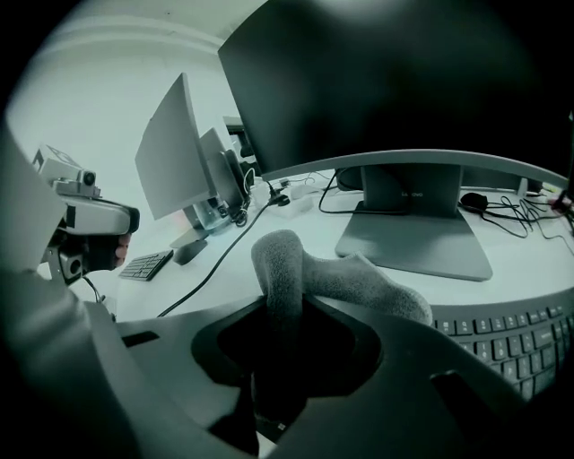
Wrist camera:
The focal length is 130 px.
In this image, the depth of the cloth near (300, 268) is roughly 10.3 cm.
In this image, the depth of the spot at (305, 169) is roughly 21.1 cm.
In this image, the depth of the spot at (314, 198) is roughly 41.9 cm.
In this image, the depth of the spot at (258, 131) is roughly 21.6 cm.
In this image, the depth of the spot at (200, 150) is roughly 23.6 cm.
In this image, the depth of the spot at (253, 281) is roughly 19.4 cm.
